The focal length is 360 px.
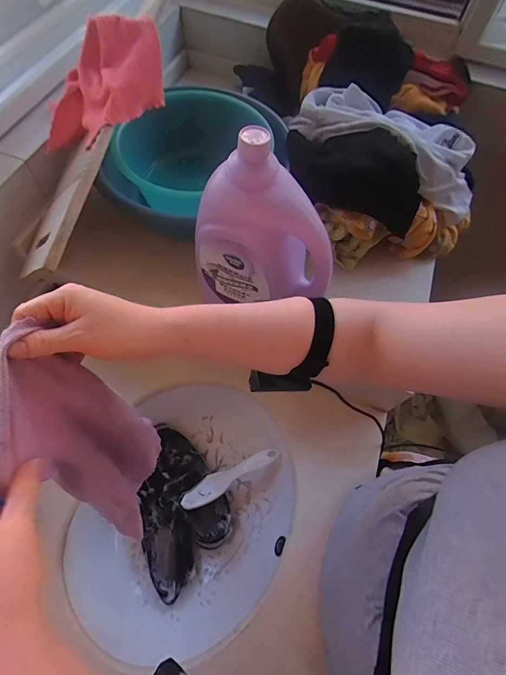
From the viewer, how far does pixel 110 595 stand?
1.933ft

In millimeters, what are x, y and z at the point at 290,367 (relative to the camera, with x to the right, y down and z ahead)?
(38, 31, 373)

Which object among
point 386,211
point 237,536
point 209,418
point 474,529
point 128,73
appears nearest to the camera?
point 474,529

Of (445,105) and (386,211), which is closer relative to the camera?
(386,211)

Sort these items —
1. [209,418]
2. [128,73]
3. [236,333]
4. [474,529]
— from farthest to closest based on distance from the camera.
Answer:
[209,418], [128,73], [236,333], [474,529]

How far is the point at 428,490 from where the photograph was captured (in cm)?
41.5

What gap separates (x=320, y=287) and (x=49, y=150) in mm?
517

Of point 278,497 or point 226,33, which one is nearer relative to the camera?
point 278,497

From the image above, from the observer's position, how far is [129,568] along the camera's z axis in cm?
64.1

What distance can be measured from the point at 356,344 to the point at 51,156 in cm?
60.8

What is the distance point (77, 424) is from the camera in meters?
0.357

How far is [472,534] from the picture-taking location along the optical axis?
260 mm

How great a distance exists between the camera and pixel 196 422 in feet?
2.544

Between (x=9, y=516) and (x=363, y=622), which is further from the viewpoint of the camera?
(x=363, y=622)

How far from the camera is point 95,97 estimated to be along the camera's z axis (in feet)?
1.733

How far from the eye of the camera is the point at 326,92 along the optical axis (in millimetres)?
654

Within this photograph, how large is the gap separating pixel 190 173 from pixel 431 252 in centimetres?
57.1

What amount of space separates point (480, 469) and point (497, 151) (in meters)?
0.845

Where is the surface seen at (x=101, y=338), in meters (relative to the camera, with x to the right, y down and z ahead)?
(-0.126, 0.001, 0.302)

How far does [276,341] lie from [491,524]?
0.212 m

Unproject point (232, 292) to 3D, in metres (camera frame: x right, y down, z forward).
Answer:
(-0.031, -0.066, 0.533)

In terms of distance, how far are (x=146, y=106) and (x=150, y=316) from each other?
434 mm

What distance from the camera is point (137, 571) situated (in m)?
0.649
